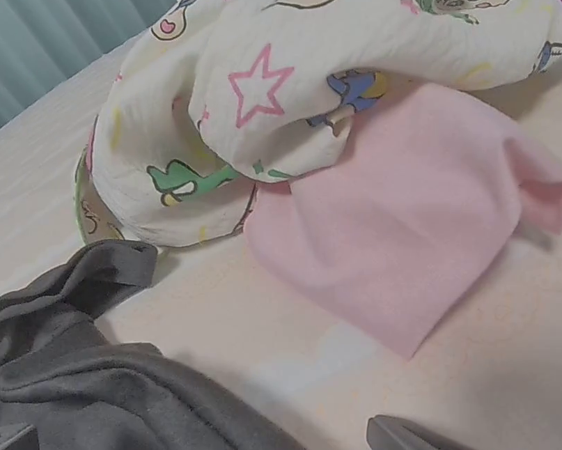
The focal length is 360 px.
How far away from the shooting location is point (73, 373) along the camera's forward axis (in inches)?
4.21

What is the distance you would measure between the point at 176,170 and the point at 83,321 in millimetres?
80

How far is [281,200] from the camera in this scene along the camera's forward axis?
14.8 cm

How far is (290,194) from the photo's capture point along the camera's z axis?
145mm

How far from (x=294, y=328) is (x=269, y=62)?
0.290 ft

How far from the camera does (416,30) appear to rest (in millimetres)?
108

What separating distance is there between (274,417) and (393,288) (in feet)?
0.174

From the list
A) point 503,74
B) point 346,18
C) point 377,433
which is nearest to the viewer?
point 377,433

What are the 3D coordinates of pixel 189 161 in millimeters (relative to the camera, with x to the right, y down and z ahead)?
(-36, -26, 139)

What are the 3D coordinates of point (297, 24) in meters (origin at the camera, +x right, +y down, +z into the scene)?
(0.007, -0.065, 0.111)

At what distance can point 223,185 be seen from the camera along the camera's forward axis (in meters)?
0.148

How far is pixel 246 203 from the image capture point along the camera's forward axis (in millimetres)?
157

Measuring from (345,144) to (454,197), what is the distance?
4.0 centimetres

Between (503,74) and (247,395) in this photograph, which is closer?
(247,395)

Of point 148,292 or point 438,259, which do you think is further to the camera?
point 148,292

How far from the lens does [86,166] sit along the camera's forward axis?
15.1 centimetres

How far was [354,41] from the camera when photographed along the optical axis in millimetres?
106

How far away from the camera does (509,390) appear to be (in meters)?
0.090

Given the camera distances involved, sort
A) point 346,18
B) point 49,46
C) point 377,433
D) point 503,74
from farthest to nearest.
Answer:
point 49,46, point 503,74, point 346,18, point 377,433

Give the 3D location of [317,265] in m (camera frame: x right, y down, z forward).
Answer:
(0.013, 0.014, 0.125)

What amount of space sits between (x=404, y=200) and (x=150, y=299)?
0.368ft

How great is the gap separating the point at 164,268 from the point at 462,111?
13.7cm

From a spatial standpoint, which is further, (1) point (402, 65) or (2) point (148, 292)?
(2) point (148, 292)
